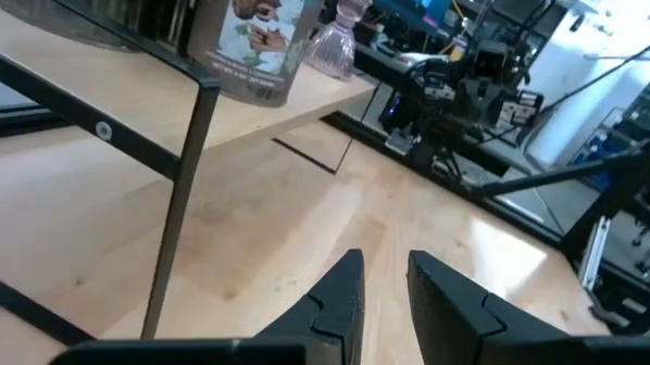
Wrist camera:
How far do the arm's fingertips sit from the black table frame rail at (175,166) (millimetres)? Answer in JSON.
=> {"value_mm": 88}
